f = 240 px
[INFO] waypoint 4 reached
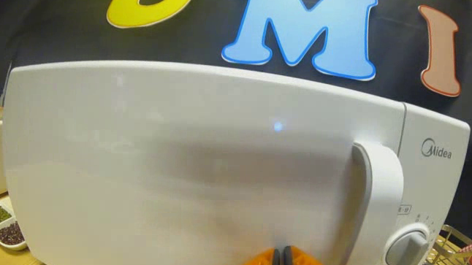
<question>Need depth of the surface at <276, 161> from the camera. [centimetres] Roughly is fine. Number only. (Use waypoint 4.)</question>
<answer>11</answer>
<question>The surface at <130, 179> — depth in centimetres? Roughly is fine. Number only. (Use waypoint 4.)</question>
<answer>12</answer>
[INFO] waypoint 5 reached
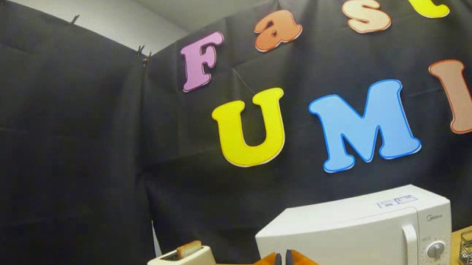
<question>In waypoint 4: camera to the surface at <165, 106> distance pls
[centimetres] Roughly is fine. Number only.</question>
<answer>11</answer>
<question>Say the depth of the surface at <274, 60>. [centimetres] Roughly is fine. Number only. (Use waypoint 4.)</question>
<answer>47</answer>
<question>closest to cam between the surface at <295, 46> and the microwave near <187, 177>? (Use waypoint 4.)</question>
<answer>microwave near <187, 177></answer>
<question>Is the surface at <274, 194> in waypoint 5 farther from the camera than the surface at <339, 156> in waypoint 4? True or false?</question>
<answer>true</answer>
